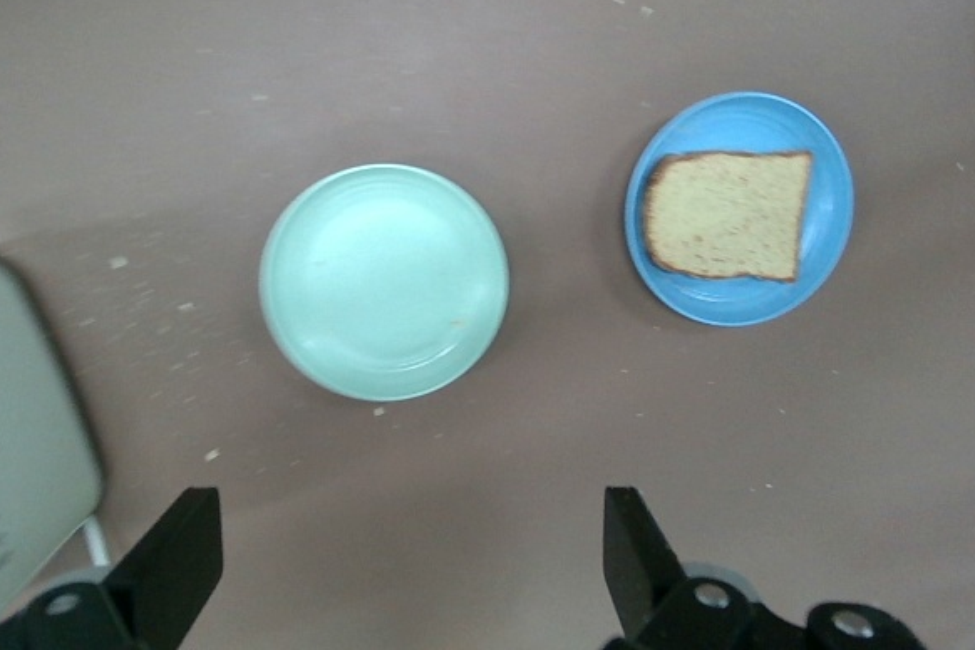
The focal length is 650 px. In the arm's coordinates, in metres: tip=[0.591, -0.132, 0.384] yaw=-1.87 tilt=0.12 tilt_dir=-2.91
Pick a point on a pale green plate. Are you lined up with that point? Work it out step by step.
Pale green plate: pixel (386, 273)
Spot straight below the gripper: (414, 240)
Offset right in the picture ≈ -0.025 m
Offset up in the picture ≈ -0.029 m
Picture right, in the arm's axes = (cos(yaw), sin(yaw)) = (cos(-1.87), sin(-1.87)) = (-0.295, -0.956)
Picture up, in the arm's axes = (-sin(yaw), cos(yaw)) = (0.956, -0.295)
Move = offset right × picture right + offset up × picture up = -0.025 × (-0.295, -0.956) + (-0.029) × (0.956, -0.295) = (-0.020, 0.032) m
Target = tip + move = (0.591, -0.132) + (-0.020, 0.032) = (0.571, -0.100) m
Length of the move = √((-0.020)² + 0.032²) = 0.038 m
Lined up (within 0.02 m)? 0.038 ≥ 0.02, so no
